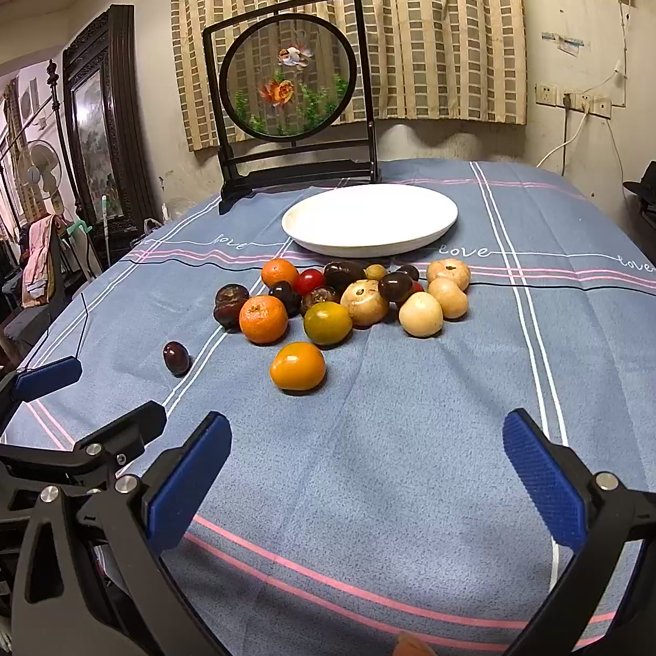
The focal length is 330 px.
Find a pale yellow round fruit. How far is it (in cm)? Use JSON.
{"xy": [421, 316], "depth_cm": 27.2}
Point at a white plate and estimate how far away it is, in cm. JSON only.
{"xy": [371, 220], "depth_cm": 49.6}
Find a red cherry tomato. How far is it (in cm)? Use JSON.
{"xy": [309, 280], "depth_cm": 33.8}
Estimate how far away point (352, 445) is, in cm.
20.6
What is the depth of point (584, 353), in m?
0.241
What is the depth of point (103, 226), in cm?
135.5
